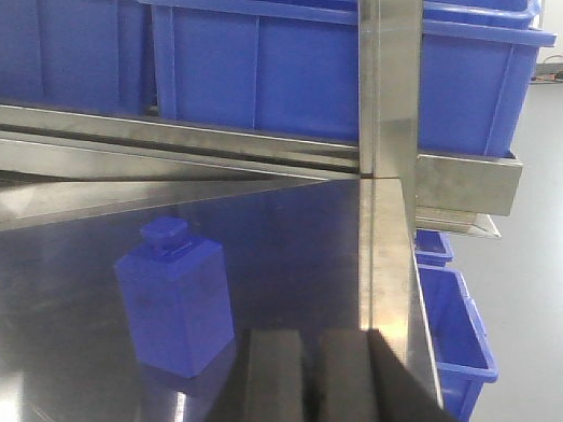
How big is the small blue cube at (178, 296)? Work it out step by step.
True size ≈ 9.2 cm
Edges: (159, 219), (197, 374)
Apparent size = √((197 - 159)² + (374 - 219)²) = 160 px
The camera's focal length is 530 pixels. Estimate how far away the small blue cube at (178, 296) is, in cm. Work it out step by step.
Distance = focal length × true size / apparent size = 530 × 9.2 / 160 = 30.5 cm
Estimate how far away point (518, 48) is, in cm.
59.9
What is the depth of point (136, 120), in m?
0.64
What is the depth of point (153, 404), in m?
0.28
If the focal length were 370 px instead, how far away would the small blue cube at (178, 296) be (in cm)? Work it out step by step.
Distance = focal length × true size / apparent size = 370 × 9.2 / 160 = 21.3 cm
